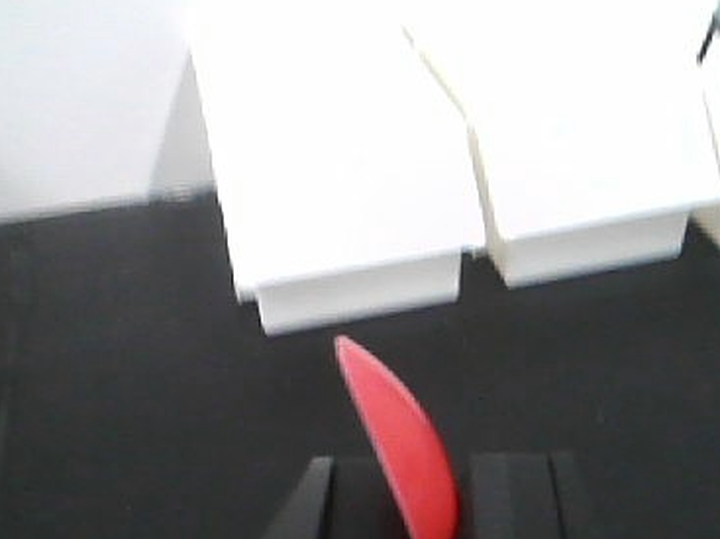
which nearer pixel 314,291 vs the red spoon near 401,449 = the red spoon near 401,449
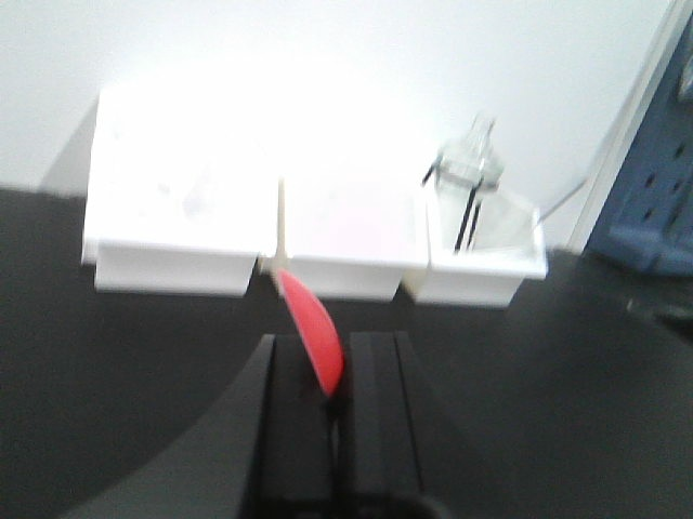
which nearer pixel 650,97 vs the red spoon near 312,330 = the red spoon near 312,330
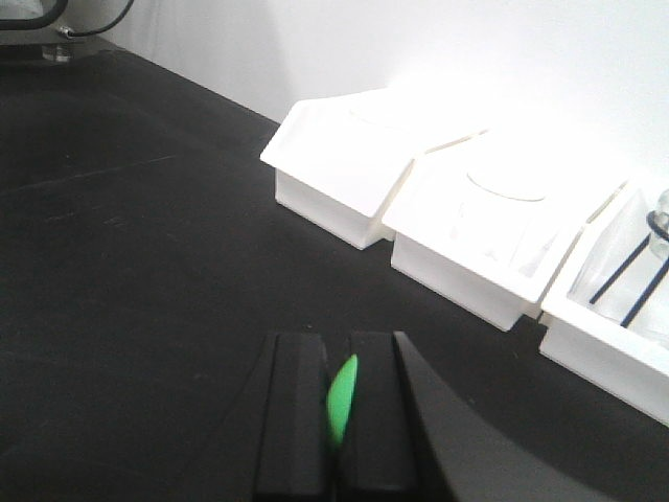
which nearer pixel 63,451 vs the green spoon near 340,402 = the green spoon near 340,402
